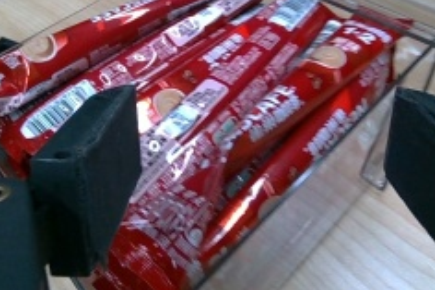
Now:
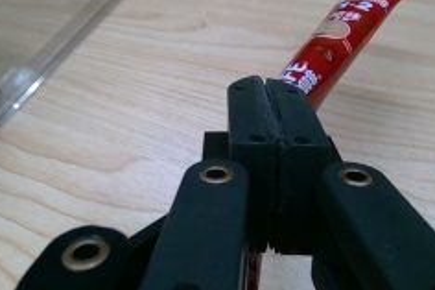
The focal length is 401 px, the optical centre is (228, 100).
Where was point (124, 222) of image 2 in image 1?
out of view
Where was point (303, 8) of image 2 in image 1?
out of view
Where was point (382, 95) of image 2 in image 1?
out of view
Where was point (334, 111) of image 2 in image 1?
out of view
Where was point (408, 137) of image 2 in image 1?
out of view
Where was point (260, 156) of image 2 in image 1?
on the gripper
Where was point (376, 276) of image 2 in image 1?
on the gripper
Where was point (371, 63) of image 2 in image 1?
out of view
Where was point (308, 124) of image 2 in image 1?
on the gripper
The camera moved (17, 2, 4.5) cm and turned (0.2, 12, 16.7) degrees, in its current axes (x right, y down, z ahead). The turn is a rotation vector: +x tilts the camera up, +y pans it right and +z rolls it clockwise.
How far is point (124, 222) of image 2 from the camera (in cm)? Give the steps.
In image 1: out of view, so can't triangulate
Depth by eye ≈ 16.3 cm
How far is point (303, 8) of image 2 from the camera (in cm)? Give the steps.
In image 1: out of view, so can't triangulate
Depth by eye ≈ 24.6 cm
